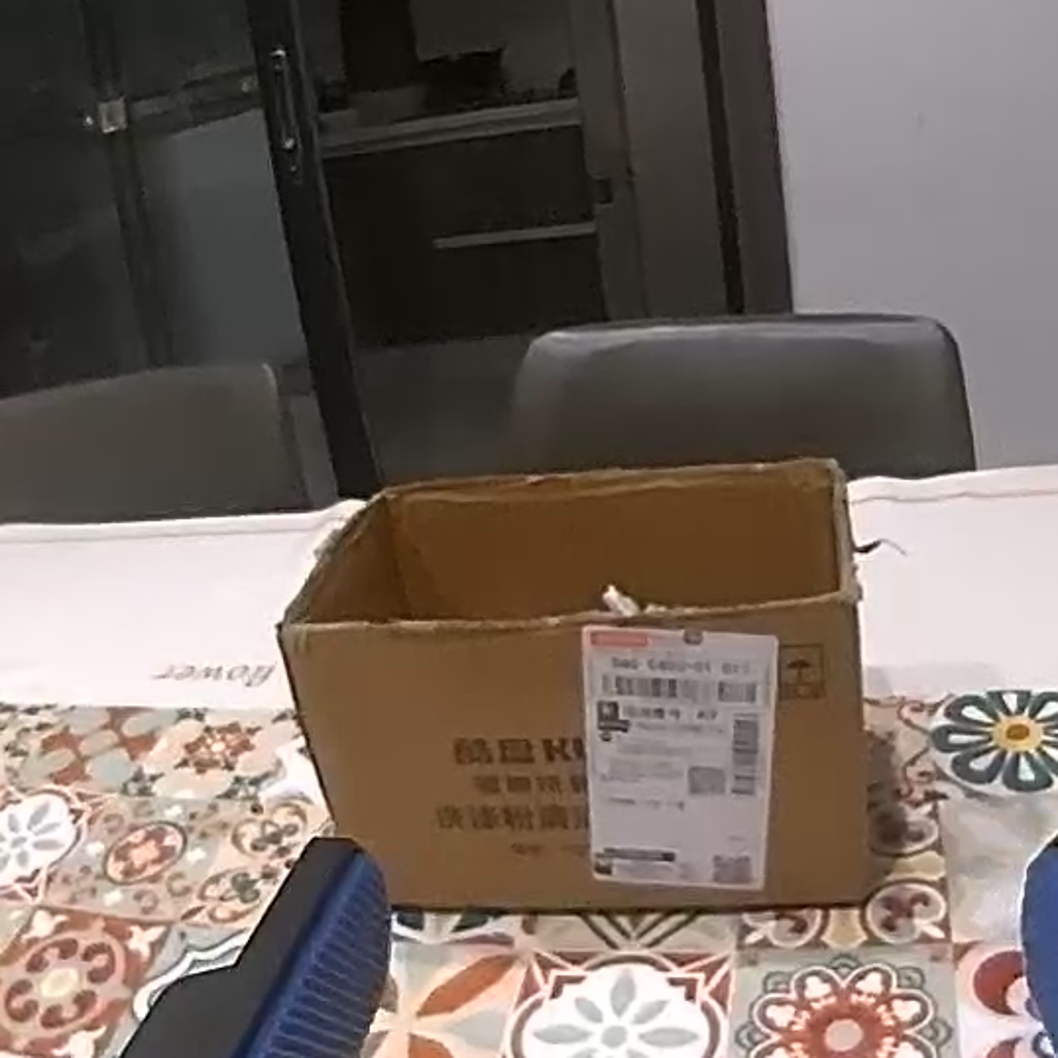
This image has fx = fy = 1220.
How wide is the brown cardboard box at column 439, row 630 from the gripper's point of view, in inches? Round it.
around 9 inches
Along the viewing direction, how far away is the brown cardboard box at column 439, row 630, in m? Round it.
around 0.46 metres
